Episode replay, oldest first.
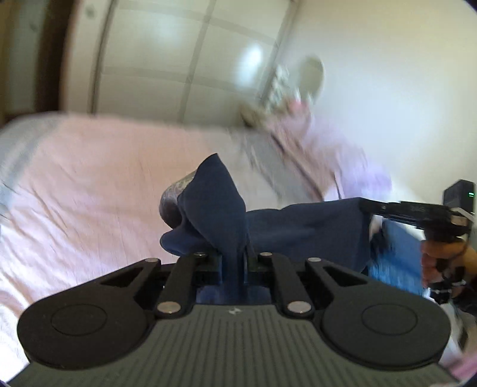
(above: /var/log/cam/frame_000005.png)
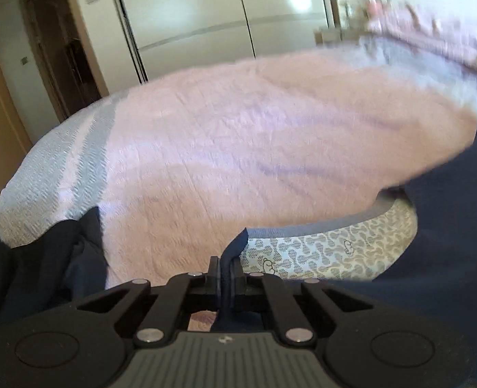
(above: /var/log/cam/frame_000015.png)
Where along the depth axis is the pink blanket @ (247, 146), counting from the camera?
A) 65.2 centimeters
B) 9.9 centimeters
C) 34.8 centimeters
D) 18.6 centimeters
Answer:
C) 34.8 centimeters
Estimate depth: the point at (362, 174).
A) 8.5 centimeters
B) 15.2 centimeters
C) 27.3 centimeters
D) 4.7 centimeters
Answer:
C) 27.3 centimeters
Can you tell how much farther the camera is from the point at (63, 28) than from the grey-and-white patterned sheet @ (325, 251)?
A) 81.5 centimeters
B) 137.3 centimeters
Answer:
B) 137.3 centimeters
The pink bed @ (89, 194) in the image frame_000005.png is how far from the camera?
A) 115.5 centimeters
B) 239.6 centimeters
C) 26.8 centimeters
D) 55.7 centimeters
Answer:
D) 55.7 centimeters
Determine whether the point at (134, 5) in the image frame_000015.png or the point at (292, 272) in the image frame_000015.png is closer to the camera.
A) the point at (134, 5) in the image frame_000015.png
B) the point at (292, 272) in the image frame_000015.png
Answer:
B) the point at (292, 272) in the image frame_000015.png
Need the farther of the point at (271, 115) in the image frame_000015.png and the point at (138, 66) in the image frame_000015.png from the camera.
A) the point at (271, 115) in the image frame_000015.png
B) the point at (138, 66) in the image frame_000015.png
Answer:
B) the point at (138, 66) in the image frame_000015.png
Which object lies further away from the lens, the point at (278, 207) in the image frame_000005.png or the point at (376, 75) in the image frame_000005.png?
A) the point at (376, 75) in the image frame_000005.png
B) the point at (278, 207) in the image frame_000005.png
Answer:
A) the point at (376, 75) in the image frame_000005.png
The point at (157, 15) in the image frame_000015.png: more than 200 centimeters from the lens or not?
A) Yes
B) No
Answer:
B) No
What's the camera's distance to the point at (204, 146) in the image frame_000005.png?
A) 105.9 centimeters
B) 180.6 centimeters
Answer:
A) 105.9 centimeters
